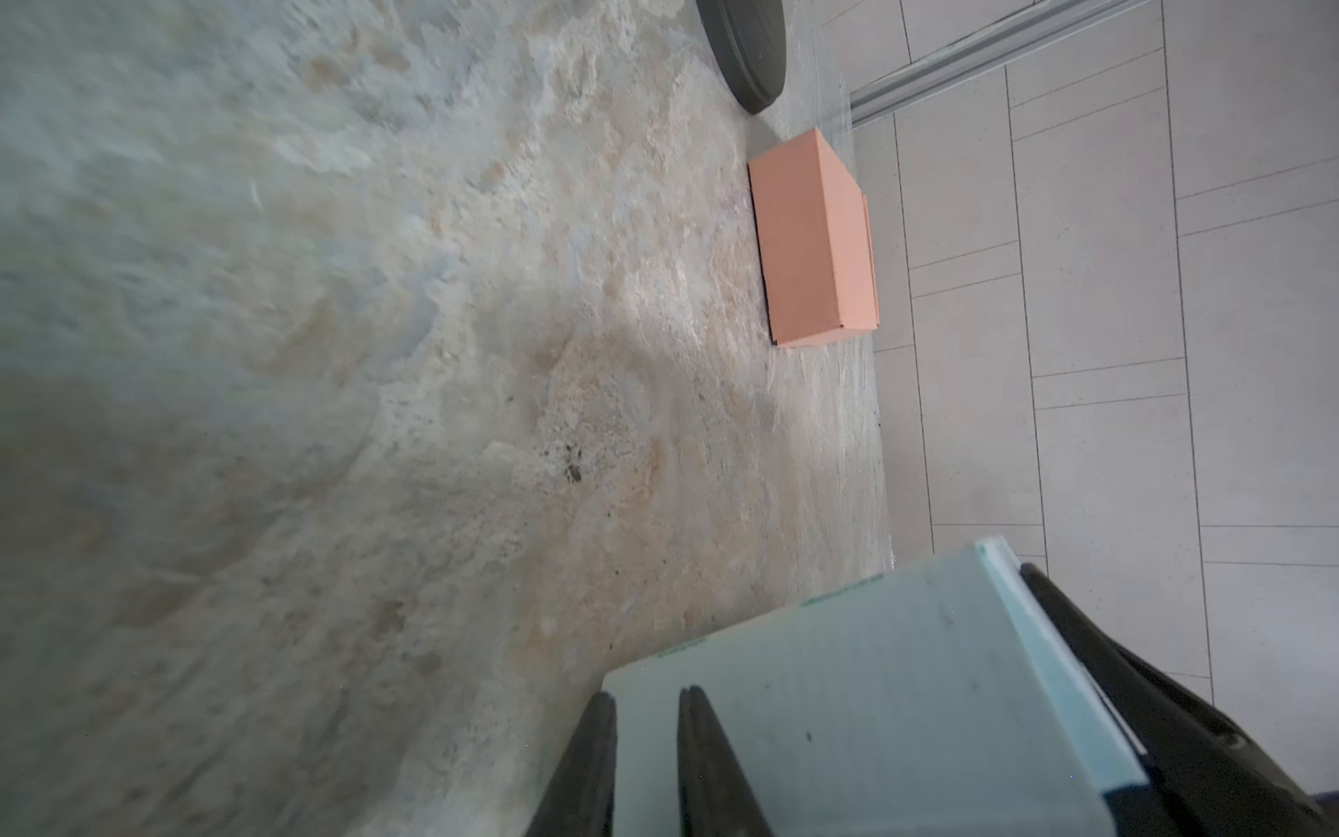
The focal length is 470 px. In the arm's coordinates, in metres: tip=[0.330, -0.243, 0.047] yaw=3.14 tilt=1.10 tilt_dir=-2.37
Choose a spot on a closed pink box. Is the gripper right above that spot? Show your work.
Closed pink box: at (811, 239)
Spot straight below the gripper: (509, 685)
Offset right in the picture ~ 0.167 m
Offset up in the picture ~ 0.192 m
Picture right, in the arm's axes = (cos(yaw), sin(yaw)) = (cos(3.14), sin(3.14)) = (-1.000, 0.002)
Picture up, in the arm's axes = (-sin(yaw), cos(yaw)) = (-0.002, -1.000)
Move = offset right * picture right + offset up * picture up = 0.167 * (-1.000, 0.002) + 0.192 * (-0.002, -1.000) = (-0.167, -0.192) m
Goal = tip + move = (0.330, -0.243) + (-0.167, -0.192) = (0.163, -0.435) m
Length of the move = sqrt((-0.167)**2 + (-0.192)**2) = 0.254 m
Lined up (within 0.02 m)? 0.254 >= 0.02, so no
